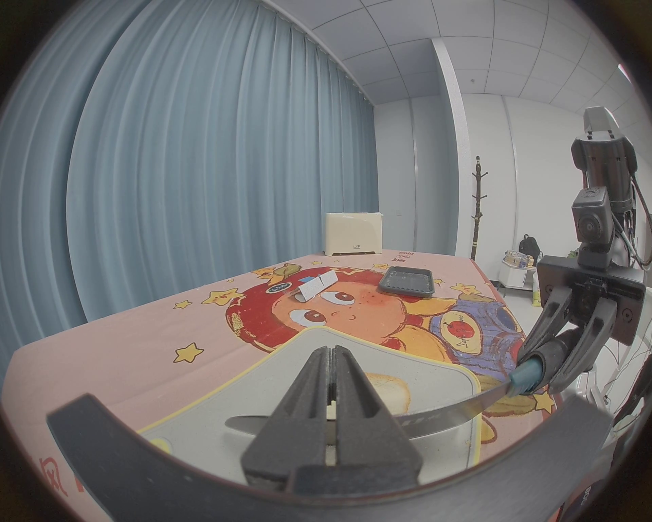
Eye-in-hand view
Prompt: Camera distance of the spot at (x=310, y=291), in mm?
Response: 317 millimeters.

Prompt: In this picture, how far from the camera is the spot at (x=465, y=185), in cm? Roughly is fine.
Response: 122 centimeters, roughly.

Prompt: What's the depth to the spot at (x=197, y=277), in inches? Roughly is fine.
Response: Roughly 30 inches from the viewpoint.

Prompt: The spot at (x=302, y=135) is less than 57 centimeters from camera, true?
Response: No.

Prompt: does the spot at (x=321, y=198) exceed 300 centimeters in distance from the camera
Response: No.

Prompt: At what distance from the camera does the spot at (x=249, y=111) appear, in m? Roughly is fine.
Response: 0.86 meters from the camera.

